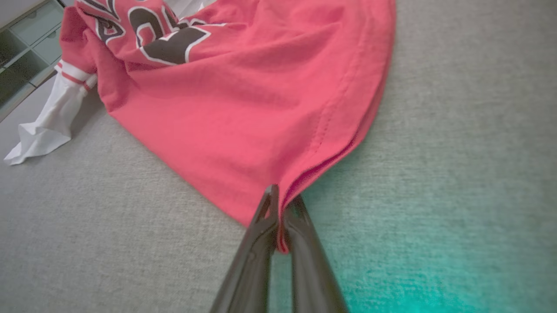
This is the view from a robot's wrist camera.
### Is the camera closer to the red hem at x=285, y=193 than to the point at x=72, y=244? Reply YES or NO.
YES

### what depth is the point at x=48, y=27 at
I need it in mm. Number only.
1471

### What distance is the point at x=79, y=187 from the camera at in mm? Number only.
150

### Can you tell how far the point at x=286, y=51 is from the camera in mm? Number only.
128

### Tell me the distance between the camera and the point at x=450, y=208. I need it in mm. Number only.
79

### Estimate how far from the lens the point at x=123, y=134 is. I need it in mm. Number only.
161

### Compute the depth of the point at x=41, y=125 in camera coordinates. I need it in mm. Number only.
159

